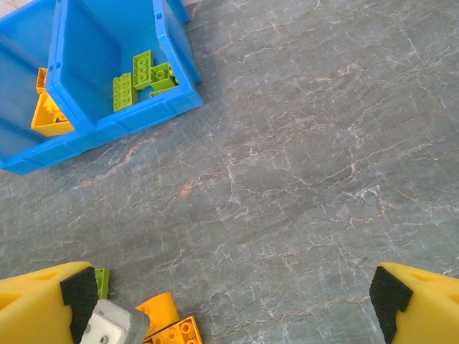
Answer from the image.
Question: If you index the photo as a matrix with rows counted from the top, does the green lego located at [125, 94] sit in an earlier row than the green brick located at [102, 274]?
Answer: yes

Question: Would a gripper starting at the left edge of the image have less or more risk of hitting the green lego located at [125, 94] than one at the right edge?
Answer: more

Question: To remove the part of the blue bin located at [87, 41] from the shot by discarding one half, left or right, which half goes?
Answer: left

